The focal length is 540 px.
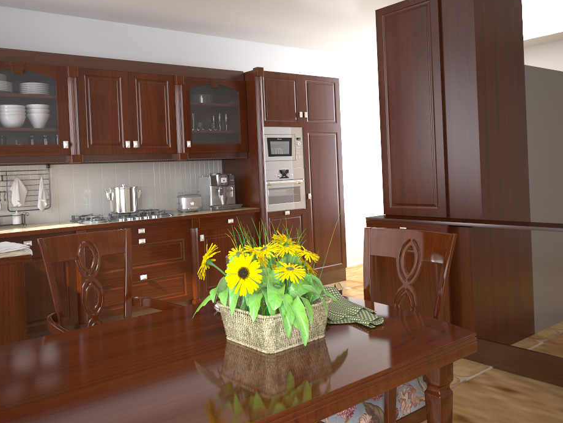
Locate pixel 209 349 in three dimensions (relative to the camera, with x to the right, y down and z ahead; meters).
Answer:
(-0.16, 0.30, 1.20)

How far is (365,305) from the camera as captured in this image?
152cm

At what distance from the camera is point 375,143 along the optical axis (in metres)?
6.53

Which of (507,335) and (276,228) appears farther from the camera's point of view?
(276,228)

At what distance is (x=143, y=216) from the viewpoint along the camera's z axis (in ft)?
14.3

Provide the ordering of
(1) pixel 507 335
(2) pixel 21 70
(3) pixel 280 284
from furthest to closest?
(2) pixel 21 70, (1) pixel 507 335, (3) pixel 280 284

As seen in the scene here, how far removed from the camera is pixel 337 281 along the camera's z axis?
542cm

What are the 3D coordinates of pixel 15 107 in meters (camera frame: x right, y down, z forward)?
(-1.79, -0.70, 3.62)

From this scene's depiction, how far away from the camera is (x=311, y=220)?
16.9ft

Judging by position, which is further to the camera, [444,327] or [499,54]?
[499,54]

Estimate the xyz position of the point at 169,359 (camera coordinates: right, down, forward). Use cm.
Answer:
(-23, 31, 115)

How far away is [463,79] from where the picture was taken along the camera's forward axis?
125 inches

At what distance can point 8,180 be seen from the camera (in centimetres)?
403

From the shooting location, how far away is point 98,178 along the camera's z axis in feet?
14.6

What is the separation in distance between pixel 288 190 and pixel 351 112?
70.0 inches

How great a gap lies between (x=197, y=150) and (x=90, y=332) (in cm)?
322

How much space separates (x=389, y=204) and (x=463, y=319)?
90 cm

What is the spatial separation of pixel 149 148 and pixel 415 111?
2.06 meters

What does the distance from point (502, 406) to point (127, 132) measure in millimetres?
3078

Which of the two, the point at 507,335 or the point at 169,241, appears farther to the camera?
the point at 169,241

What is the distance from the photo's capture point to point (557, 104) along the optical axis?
3735 millimetres

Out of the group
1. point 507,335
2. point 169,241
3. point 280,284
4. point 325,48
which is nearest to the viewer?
point 280,284

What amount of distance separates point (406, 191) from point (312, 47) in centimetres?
278
